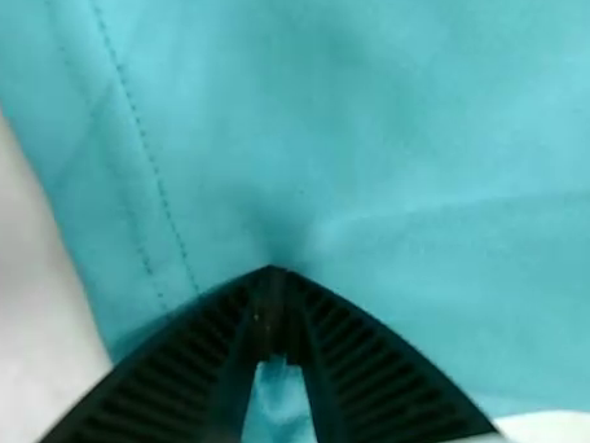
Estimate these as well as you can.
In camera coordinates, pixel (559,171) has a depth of 124 mm.
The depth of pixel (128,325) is 119 mm.
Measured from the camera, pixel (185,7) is 103 mm away.
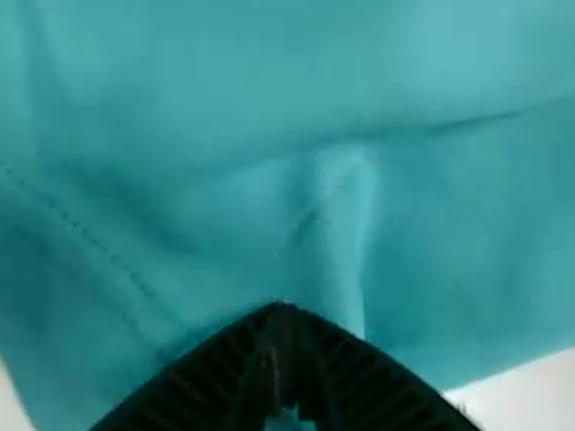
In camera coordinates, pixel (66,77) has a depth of 122 mm.
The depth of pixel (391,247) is 134 mm.
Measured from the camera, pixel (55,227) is 132 mm away.
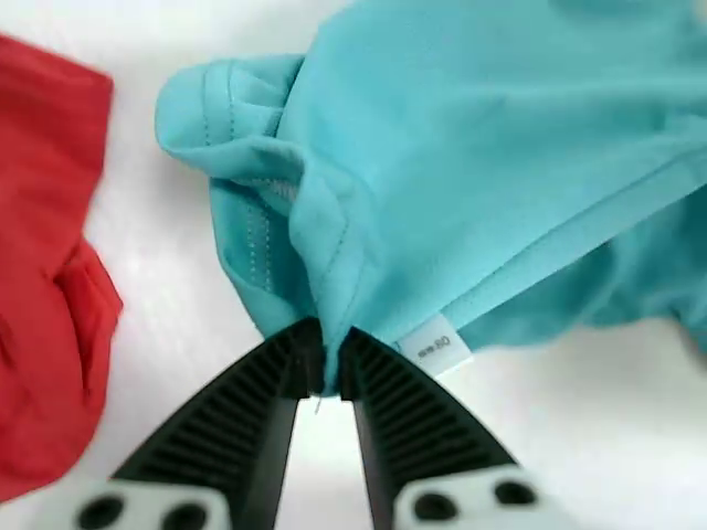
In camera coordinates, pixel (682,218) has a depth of 207 mm.
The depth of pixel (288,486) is 269 mm.
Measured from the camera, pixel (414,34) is 180 mm away.
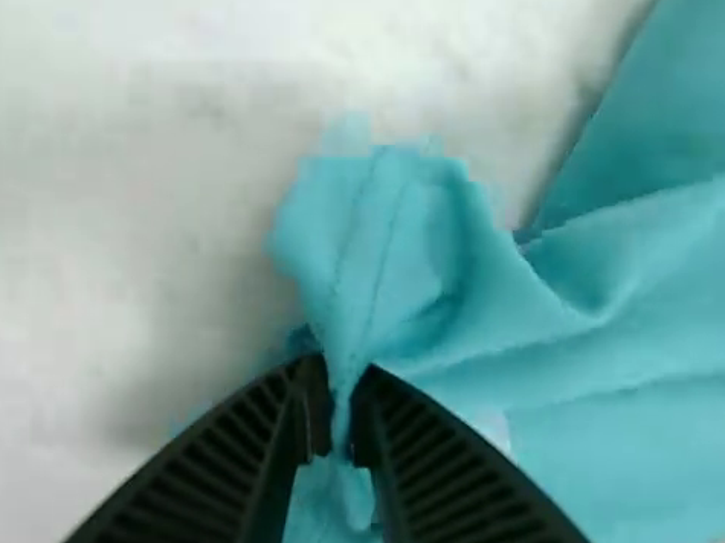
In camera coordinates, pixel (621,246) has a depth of 144 mm.
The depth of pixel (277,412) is 115 mm.
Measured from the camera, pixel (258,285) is 186 mm away.
